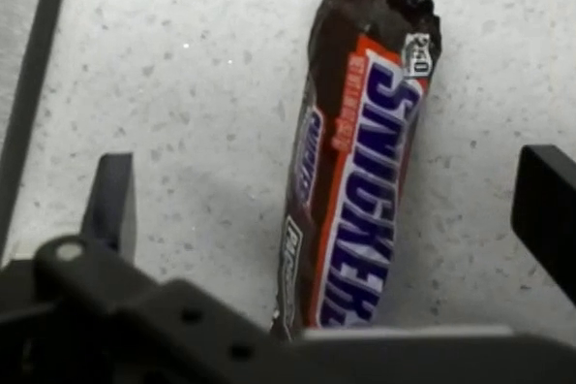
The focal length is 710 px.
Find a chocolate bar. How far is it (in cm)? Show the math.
Position in the image: (373, 48)
Endpoints: (295, 140), (407, 157)
Size in the image = sqrt((407 - 295)^2 + (157 - 140)^2) = 113 px
Physical size: about 2.9 cm
Depth = focal length * physical size / size in the image = 710 * 2.9 / 113 = 18.2 cm
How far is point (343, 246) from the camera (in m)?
0.18
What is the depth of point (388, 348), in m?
0.10
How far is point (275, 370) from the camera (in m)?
0.08
